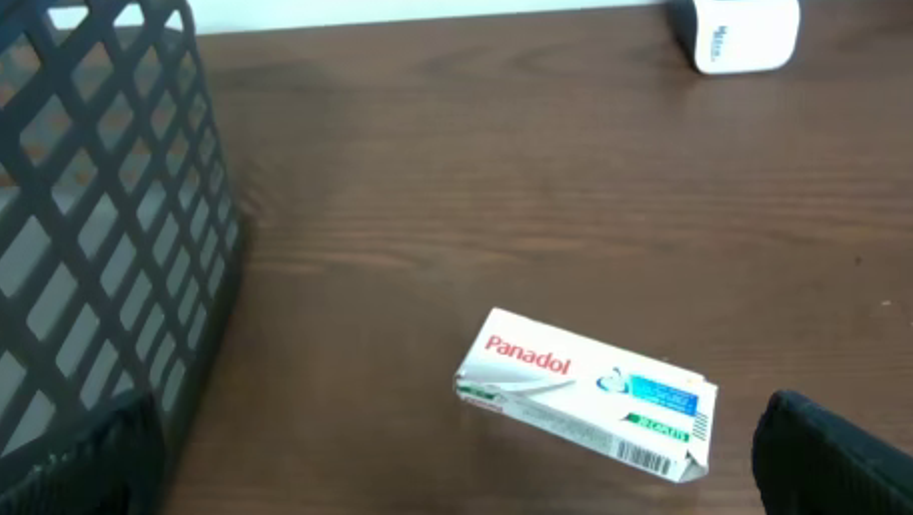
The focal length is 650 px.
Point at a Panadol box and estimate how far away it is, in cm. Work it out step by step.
Location: (627, 405)
Edges: (472, 345), (709, 437)
Size in the image = sqrt((709 - 472)^2 + (437 - 345)^2) = 254 px
True size: about 12.7 cm
Depth = focal length * true size / size in the image = 650 * 12.7 / 254 = 32.5 cm
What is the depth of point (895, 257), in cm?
42.1
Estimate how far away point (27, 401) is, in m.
0.21
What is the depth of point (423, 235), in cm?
45.6
